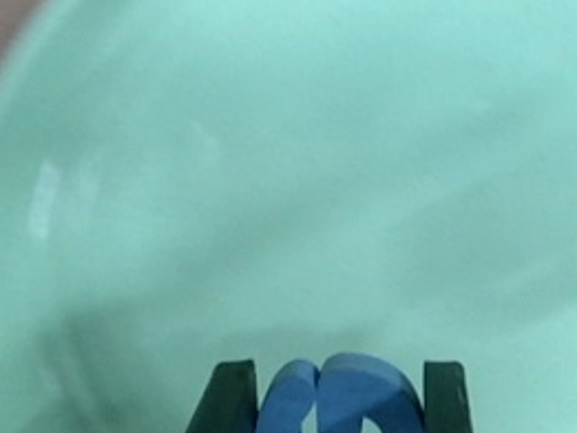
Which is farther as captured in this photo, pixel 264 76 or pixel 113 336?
pixel 113 336

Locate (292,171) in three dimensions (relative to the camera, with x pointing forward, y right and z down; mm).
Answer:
(198, 1, -11)

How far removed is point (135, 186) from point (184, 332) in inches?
1.48

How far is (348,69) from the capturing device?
0.189m

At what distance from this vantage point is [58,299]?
20.6 cm

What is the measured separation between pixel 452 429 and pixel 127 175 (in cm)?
10.0

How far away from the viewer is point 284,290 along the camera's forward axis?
0.208m

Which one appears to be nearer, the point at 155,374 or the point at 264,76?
the point at 264,76

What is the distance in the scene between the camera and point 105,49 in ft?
0.607

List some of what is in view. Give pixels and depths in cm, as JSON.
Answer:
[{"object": "pale mint plate", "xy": [412, 113], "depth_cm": 19.1}]

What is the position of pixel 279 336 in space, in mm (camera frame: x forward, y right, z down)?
(212, -1, 28)

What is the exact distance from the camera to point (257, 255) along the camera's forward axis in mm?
206

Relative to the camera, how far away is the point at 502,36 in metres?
0.182

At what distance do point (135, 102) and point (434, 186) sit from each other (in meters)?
0.070

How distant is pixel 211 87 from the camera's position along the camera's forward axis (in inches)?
7.57

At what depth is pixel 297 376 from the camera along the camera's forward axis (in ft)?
0.507

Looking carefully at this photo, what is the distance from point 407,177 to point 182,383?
7.4cm
